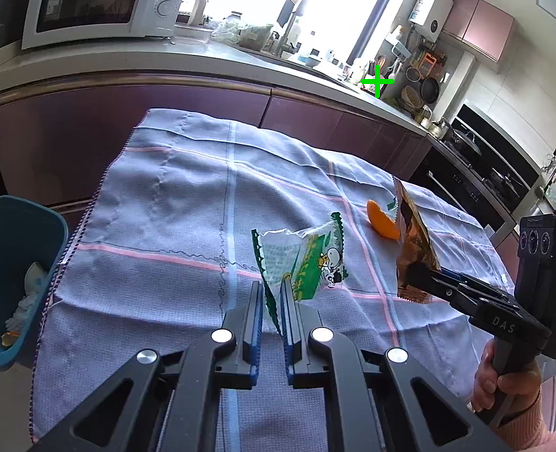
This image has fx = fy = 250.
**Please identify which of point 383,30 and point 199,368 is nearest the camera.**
point 199,368

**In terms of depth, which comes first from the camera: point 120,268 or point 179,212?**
point 120,268

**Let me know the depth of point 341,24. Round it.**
~47 inches

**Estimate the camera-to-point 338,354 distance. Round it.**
~3 inches

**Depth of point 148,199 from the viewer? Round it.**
~8 inches

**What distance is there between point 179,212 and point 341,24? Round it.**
~68 inches

